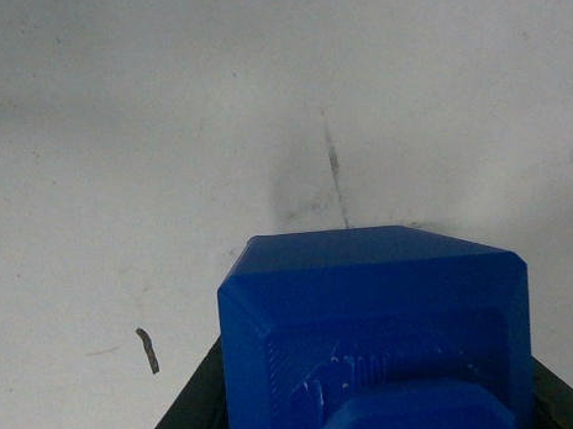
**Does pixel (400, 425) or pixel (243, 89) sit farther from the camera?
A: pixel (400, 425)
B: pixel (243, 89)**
B: pixel (243, 89)

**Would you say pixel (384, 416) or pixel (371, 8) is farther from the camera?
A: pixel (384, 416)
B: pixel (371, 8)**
B: pixel (371, 8)

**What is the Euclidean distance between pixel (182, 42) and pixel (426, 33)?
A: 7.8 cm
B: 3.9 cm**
A: 7.8 cm

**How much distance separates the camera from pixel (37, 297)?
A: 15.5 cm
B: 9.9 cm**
A: 15.5 cm

